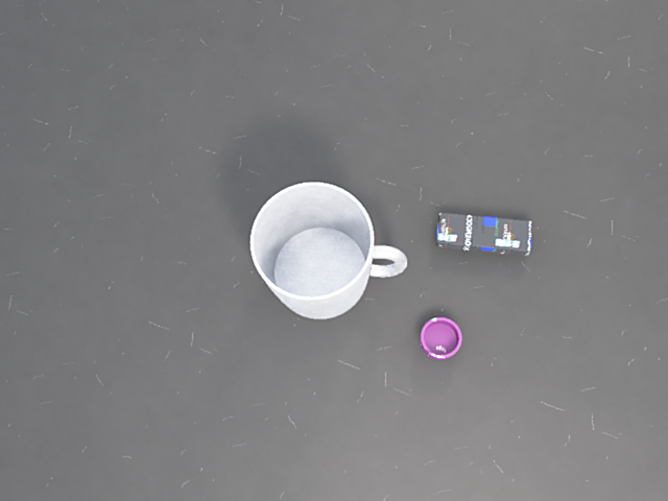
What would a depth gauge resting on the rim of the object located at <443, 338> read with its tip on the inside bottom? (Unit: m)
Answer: 0.013 m
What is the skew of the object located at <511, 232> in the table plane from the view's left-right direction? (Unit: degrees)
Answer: 7 degrees
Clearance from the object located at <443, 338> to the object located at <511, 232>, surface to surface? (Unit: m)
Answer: 0.068 m
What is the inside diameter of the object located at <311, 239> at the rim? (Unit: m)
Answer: 0.092 m
